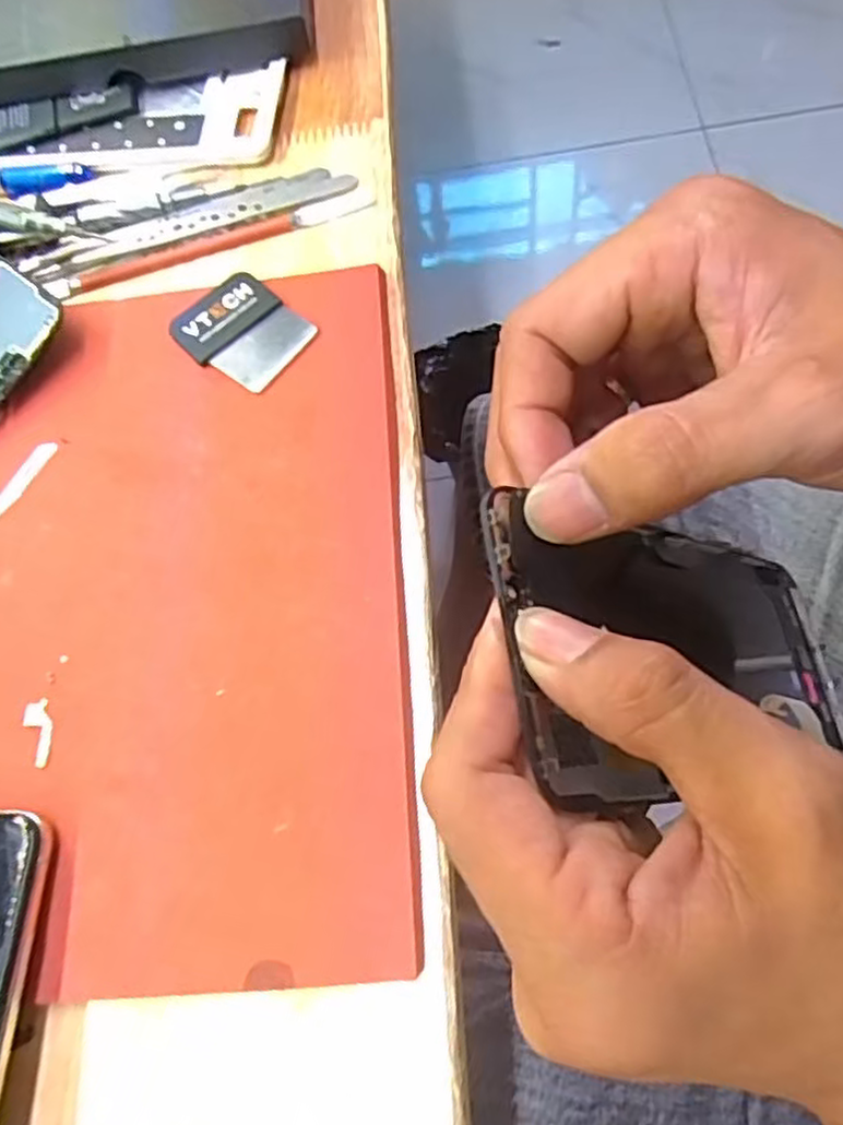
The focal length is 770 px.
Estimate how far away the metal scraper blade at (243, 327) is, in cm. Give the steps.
Edge pixels: (204, 295), (283, 371)
True size parallel to the image plane ≈ 4.2 cm
Size in the image = sqrt((283 - 204)^2 + (371 - 295)^2) = 110 px
Depth = focal length * true size / size in the image = 770 * 4.2 / 110 = 29.4 cm
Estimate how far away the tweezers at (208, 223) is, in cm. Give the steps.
Edge pixels: (20, 271), (350, 175)
True size parallel to the image plane ≈ 14.2 cm
Size in the image = sqrt((350 - 20)^2 + (271 - 175)^2) = 344 px
Depth = focal length * true size / size in the image = 770 * 14.2 / 344 = 31.8 cm
